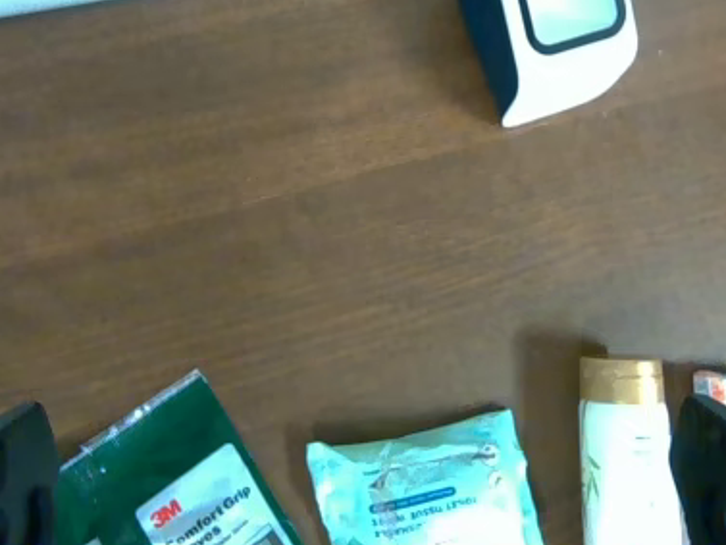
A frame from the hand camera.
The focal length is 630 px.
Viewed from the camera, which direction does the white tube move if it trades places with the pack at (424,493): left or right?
left
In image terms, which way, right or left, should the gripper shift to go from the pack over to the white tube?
right
